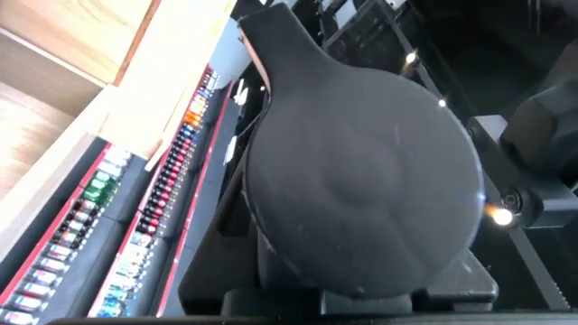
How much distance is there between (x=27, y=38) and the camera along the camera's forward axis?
2.188 feet

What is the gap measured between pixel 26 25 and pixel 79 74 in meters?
0.13

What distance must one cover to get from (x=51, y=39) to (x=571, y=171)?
0.92m

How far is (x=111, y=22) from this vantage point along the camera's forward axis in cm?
65.0

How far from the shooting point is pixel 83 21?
64.7cm

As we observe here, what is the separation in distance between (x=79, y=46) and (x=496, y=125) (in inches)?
32.80

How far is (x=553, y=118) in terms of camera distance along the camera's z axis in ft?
0.60

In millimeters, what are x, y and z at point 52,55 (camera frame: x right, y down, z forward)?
(-563, -250, 694)

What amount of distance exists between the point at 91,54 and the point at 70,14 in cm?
8.8

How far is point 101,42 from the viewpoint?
2.227 feet

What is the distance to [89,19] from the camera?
645 millimetres

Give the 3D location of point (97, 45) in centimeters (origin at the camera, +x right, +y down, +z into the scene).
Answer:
(-44.7, -26.9, 68.3)

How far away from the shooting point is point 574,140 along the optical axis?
7.19 inches

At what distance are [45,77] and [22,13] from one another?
145mm

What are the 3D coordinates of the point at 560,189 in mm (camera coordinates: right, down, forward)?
(176, 19, 188)

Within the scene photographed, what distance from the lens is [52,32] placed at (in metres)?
0.66

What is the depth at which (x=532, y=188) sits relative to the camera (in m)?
0.19
